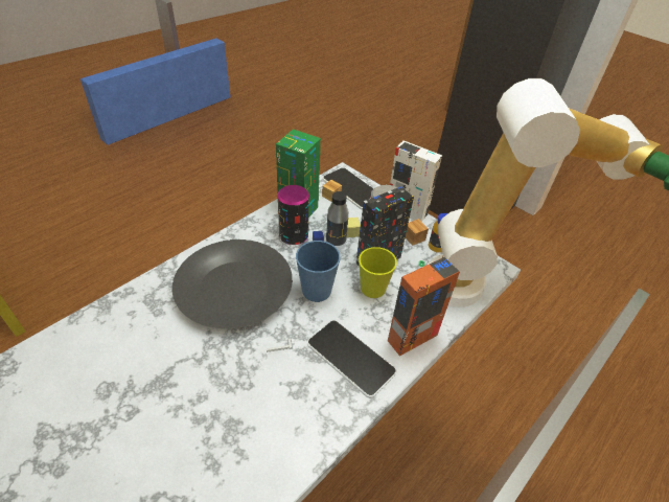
- Tell me the distance from the viewpoint to point 364,157.
(1) 70.7 centimetres
(2) 173.6 centimetres
(3) 110.8 centimetres
(4) 271.9 centimetres
- 4
- Looking at this photo, what's the depth of the phone at 352,359?
(1) 85.4 centimetres
(2) 125.8 centimetres
(3) 185.3 centimetres
(4) 57.9 centimetres
- 1
- The plate at 232,283 is how far from the camera?
(1) 44.6 centimetres
(2) 96.8 centimetres
- 2
- how far away is the box at 385,222 from the camera in this shot
(1) 55.3 centimetres
(2) 154.8 centimetres
(3) 92.5 centimetres
- 3
- Compare the depth of the cup at 318,261 and point 53,215. Which is farther?
(1) point 53,215
(2) the cup at 318,261
- 1
- How far does the camera sit from point 243,253?
(1) 56.2 centimetres
(2) 102.0 centimetres
(3) 31.0 centimetres
- 2
- How far is point 461,294 from where the picture was taken?
(1) 182.3 centimetres
(2) 93.9 centimetres
- 2
- Depth estimate for point 319,143, please.
(1) 102.3 centimetres
(2) 51.1 centimetres
- 1
